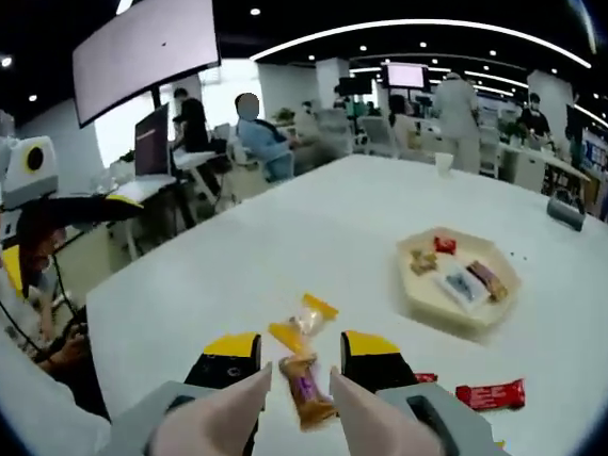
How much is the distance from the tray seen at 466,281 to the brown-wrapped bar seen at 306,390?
roughly 256 millimetres
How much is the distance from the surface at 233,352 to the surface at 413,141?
roughly 2479 millimetres
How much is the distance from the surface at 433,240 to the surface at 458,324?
roughly 171 millimetres
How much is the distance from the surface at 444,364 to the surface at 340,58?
roughly 6424 millimetres
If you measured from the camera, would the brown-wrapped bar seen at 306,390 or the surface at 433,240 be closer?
the brown-wrapped bar seen at 306,390
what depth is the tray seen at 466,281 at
roughly 255 millimetres
